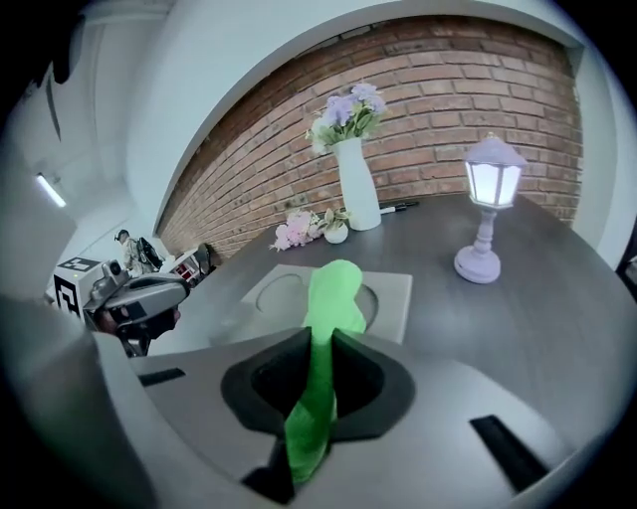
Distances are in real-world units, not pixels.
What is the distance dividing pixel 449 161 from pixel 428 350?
1.967 ft

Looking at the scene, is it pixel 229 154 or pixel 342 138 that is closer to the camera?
pixel 342 138

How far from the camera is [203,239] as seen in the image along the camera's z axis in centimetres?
137.8

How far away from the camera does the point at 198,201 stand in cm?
104.3

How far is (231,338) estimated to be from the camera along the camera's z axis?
0.16m

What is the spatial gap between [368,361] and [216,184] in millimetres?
1217

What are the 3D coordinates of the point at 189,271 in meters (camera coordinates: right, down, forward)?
(-1.784, 0.228, 1.638)

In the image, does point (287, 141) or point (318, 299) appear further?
point (287, 141)

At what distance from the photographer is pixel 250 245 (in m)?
0.68

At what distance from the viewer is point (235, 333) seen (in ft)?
0.56

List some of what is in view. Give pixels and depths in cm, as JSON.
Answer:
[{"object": "white vase", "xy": [357, 187], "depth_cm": 35.7}, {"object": "box", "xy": [393, 295], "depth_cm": 14.5}, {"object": "cloth", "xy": [333, 293], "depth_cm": 11.0}]

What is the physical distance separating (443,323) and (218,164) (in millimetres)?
1197

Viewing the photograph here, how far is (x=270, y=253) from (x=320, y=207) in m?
0.33

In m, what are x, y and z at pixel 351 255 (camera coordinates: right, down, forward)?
(0.066, 0.002, 0.324)

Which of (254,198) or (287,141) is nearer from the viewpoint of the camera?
(287,141)

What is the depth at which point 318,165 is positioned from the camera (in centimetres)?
57.5

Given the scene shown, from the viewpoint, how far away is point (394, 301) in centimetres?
13.9

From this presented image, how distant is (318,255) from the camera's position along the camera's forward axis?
37.5cm
